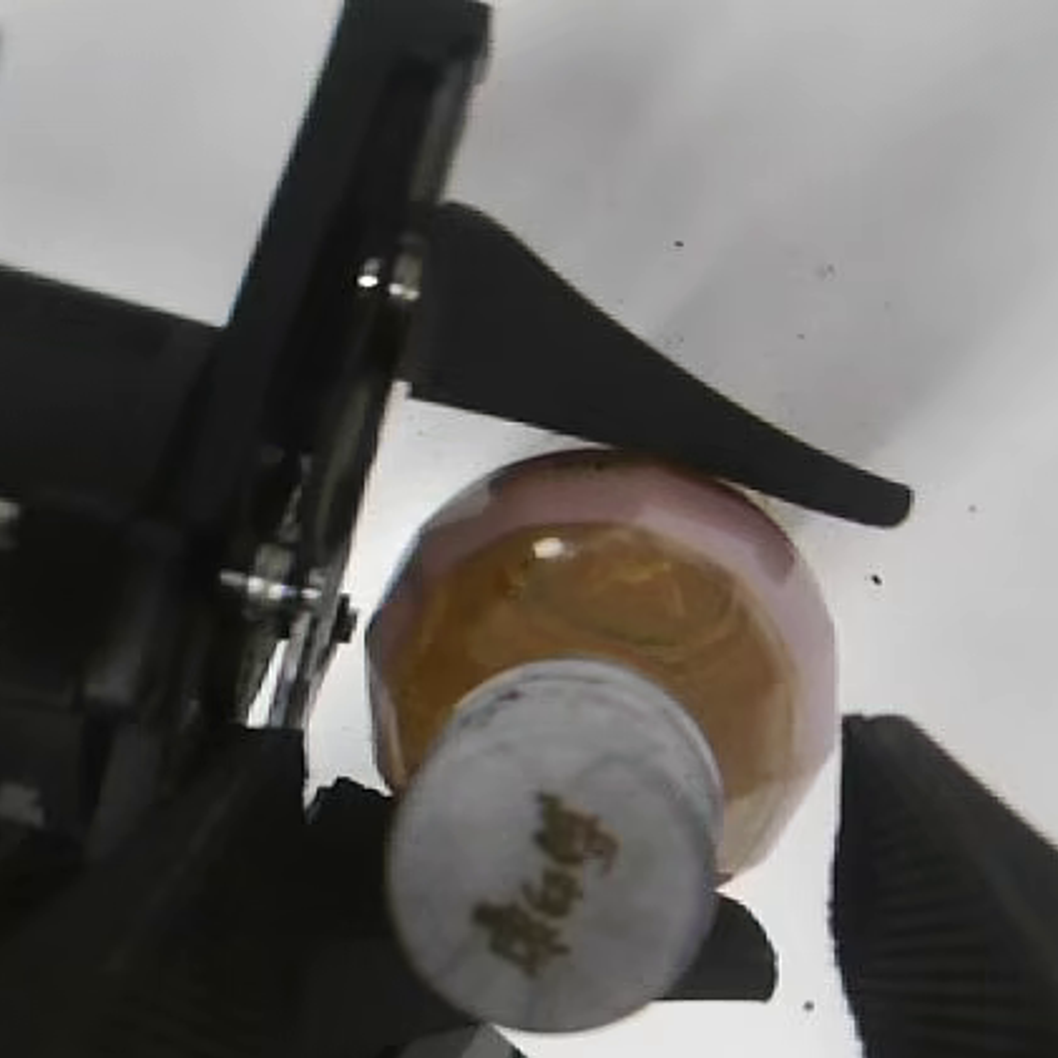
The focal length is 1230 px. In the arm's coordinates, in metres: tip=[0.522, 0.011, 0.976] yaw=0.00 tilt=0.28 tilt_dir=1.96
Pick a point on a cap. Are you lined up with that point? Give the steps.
Cap: pixel (551, 875)
Spot straight below the gripper: (577, 815)
Offset right in the image ≈ -0.001 m
Offset up in the image ≈ 0.002 m
Image right, in the arm's axes = (cos(yaw), sin(yaw)) = (cos(0.00), sin(0.00)) = (1.000, 0.000)
Image up, in the arm's axes = (-sin(yaw), cos(yaw)) = (0.000, 1.000)
Move = offset right * image right + offset up * image up = -0.001 * (1.000, 0.000) + 0.002 * (0.000, 1.000) = (-0.001, 0.002) m
New position = tip + move = (0.522, 0.011) + (-0.001, 0.002) = (0.521, 0.013) m
Length of the move = sqrt((-0.001)^2 + 0.002^2) = 0.002 m
Lined up (within 0.02 m)? 0.002 < 0.02, so yes
